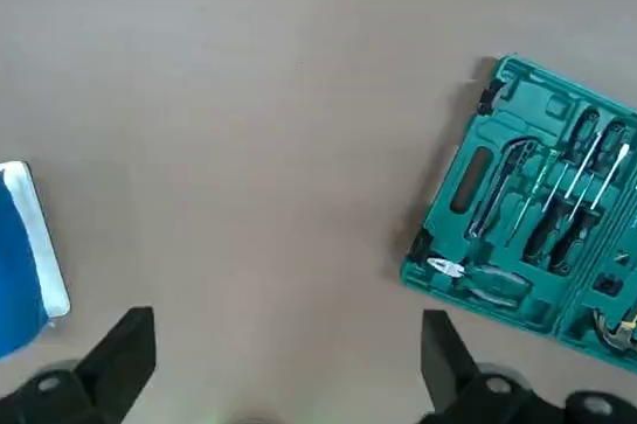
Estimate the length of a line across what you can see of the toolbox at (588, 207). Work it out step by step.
True span ~ 35.6 cm
Edge pixels: (541, 334), (627, 107)
Span in the image = sqrt((627 - 541)**2 + (334 - 107)**2) = 243 px
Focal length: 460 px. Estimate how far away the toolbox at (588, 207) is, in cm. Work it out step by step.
Distance from the camera = focal length * true span / span in the image = 460 * 35.6 / 243 = 67.4 cm
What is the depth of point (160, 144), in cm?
65.0
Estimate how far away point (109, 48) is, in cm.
62.3
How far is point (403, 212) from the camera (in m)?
0.679
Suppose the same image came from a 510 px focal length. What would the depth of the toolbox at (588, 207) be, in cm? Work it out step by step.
Distance from the camera = focal length * true span / span in the image = 510 * 35.6 / 243 = 74.7 cm
